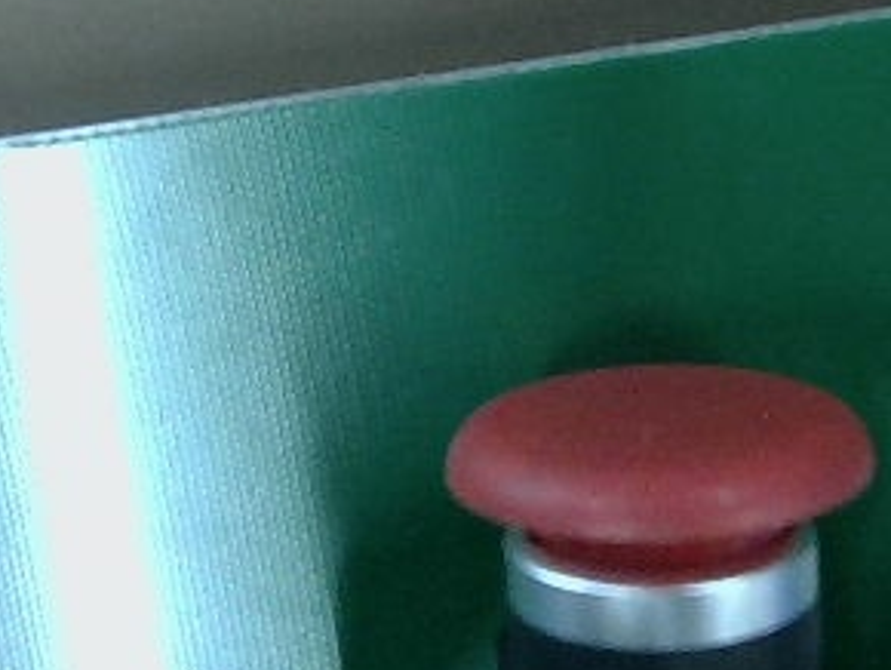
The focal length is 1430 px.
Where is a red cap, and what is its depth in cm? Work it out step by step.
Pixel: (665, 471)
Endpoints: (447, 474), (871, 474)
Span in pixels = 871 - 447 = 424 px
Real span ≈ 4.2 cm
Distance = focal length * real span / span in pixels = 1430 * 4.2 / 424 = 14.2 cm
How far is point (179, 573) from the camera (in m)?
0.16
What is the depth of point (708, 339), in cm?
15.2
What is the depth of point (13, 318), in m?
0.16
